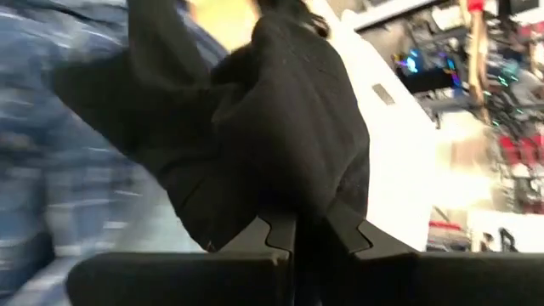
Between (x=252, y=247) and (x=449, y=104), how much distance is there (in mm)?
3571

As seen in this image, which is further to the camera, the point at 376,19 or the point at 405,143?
the point at 376,19

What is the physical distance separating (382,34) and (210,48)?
299.6 centimetres

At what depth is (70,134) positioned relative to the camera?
7.56 inches

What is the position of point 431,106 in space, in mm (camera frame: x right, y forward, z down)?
(1834, 3138, -545)

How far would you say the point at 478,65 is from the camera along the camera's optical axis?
2590mm

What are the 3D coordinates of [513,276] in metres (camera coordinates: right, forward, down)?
(0.031, 0.035, 0.015)

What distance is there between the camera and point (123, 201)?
0.723 ft

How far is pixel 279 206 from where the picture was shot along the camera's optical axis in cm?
8.2

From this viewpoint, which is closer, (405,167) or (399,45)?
(405,167)

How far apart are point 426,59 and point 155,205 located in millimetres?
3425

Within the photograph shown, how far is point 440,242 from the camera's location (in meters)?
2.92

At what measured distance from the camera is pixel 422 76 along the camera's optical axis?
2964 millimetres

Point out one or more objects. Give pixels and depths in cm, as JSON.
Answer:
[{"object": "black fabric garment", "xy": [246, 127], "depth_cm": 9.6}]

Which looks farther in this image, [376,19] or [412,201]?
[376,19]

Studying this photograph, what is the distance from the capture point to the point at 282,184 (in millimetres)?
93

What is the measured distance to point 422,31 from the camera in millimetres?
3127

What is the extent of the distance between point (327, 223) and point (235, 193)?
49mm
